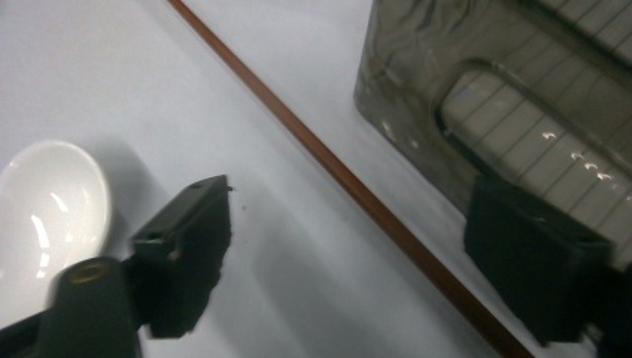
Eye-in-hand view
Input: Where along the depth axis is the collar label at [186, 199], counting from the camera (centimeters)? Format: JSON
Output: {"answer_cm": null}
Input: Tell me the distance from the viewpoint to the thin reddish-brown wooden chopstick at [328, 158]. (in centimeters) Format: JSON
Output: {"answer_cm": 13.1}
